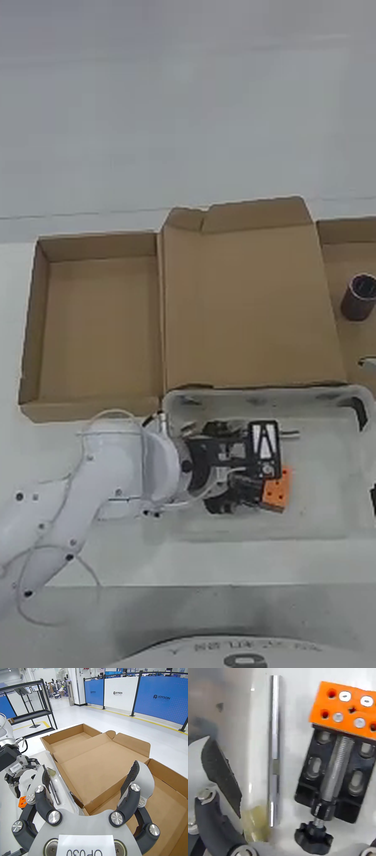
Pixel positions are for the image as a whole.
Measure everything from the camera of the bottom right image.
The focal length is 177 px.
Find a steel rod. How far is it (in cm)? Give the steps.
Location: (274, 752)
Opposite edges: (273, 827), (275, 675)
Size in the image = √((275 - 273)² + (827 - 675)²) = 152 px
Physical size ≈ 15.6 cm
Depth = focal length · physical size / size in the image = 177 · 15.6 / 152 = 18.2 cm
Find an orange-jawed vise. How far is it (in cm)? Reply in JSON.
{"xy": [352, 712], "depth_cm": 11.9}
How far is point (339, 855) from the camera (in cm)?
6.2
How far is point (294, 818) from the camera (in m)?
0.176
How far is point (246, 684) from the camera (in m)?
0.189
